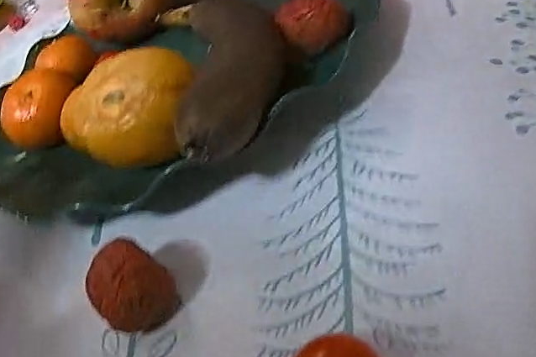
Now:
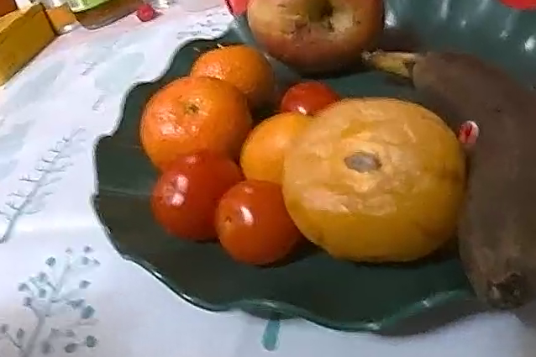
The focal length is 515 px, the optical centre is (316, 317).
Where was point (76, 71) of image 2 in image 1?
out of view
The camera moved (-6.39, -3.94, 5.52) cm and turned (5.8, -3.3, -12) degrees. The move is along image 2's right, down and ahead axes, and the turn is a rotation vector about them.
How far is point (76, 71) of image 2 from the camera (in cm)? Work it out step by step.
Match in image 1: out of view, so can't triangulate
Depth: about 35.4 cm
